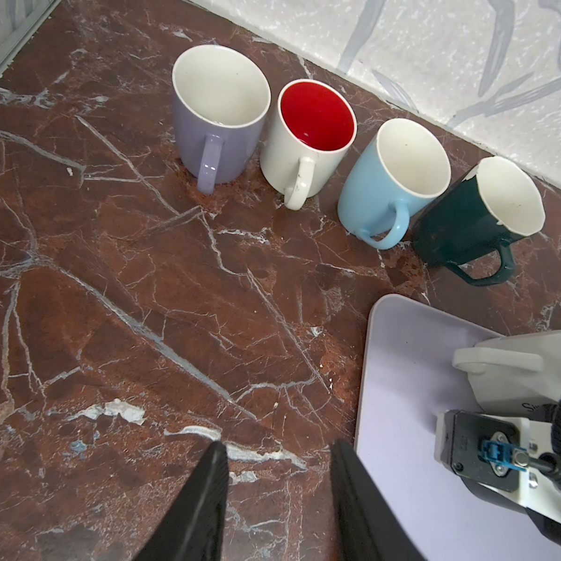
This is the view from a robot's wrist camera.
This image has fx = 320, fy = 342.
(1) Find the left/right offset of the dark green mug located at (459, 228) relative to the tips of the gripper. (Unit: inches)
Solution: Roughly 7 inches right for the dark green mug located at (459, 228).
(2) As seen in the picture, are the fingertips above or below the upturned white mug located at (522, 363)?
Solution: The fingertips appear below the upturned white mug located at (522, 363) in the picture.
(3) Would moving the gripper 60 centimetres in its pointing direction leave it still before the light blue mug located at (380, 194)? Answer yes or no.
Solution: no
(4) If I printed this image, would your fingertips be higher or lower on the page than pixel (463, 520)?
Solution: In the image, the fingertips appear higher than pixel (463, 520).
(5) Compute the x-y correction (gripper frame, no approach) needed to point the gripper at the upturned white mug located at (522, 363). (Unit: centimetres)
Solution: The sideways and vertical offset from the gripper's axis to the upturned white mug located at (522, 363) is 23 centimetres right and 11 centimetres down.
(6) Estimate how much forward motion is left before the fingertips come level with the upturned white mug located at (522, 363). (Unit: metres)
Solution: Still 0.17 metres.
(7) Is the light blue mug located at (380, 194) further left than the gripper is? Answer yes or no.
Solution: no
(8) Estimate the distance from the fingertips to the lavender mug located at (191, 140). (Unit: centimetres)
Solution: I'd put it at 27 centimetres.
